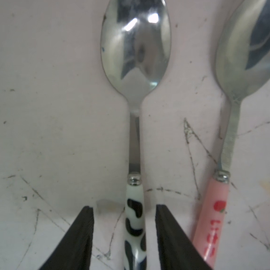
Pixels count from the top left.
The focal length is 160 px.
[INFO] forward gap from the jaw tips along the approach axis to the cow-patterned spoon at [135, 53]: 1.2 in
